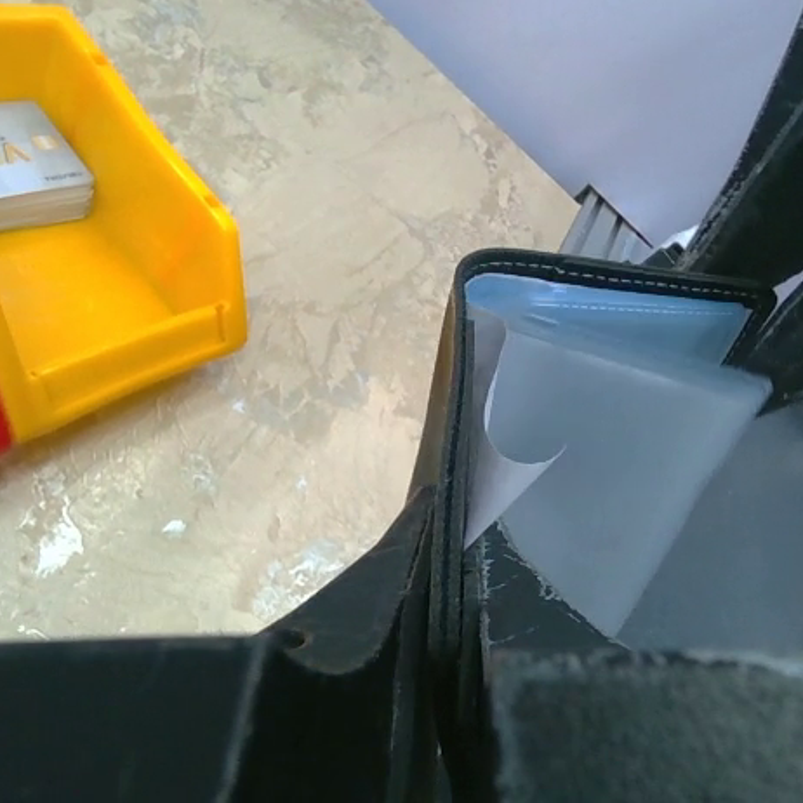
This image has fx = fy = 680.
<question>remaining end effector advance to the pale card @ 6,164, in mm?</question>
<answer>220 mm</answer>
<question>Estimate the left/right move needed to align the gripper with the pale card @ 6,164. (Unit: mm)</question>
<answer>left 228 mm</answer>
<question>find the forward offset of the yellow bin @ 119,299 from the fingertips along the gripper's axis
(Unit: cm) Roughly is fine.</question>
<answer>19 cm</answer>
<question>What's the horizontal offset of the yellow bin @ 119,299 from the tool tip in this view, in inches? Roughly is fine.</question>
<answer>left 7 in</answer>
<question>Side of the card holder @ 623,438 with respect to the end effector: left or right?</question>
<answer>right</answer>
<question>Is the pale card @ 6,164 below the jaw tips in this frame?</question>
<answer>no</answer>
